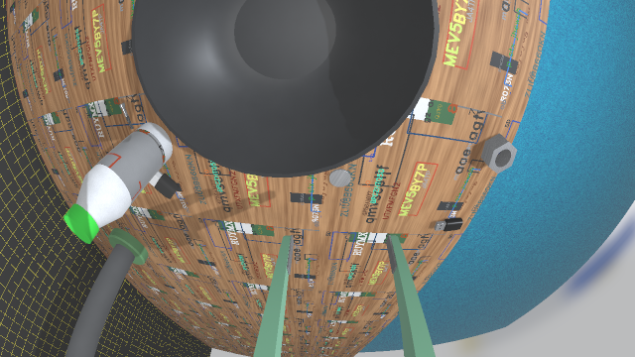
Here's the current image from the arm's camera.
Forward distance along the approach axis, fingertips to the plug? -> ~8.0 centimetres
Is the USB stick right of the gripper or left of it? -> Right
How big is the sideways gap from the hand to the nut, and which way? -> 17.1 centimetres right
